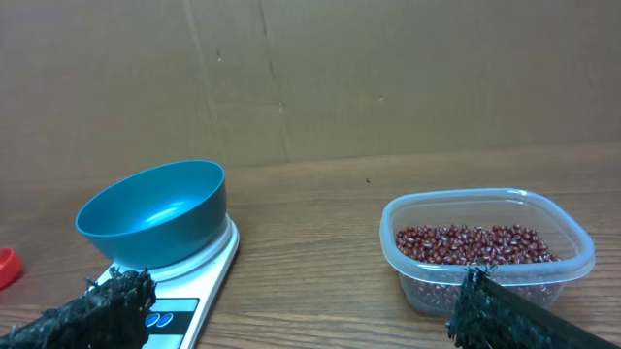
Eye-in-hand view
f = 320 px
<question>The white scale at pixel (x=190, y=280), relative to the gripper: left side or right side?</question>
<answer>Left.</answer>
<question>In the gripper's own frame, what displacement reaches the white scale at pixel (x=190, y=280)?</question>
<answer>Left by 12.9 cm, down by 17.7 cm, forward by 18.9 cm.</answer>
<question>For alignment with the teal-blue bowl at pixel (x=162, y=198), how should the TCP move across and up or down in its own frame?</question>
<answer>Left by 20.5 cm, down by 14.2 cm.</answer>
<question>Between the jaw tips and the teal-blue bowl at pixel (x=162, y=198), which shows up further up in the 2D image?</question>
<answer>The teal-blue bowl at pixel (x=162, y=198).</answer>
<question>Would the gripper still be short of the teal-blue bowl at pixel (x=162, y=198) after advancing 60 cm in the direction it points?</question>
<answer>No.</answer>
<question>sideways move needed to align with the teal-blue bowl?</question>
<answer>Left by 20.5 cm.</answer>
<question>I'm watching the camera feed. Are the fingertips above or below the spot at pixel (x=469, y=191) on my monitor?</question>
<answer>Below.</answer>
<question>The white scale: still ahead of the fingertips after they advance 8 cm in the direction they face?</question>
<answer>Yes.</answer>
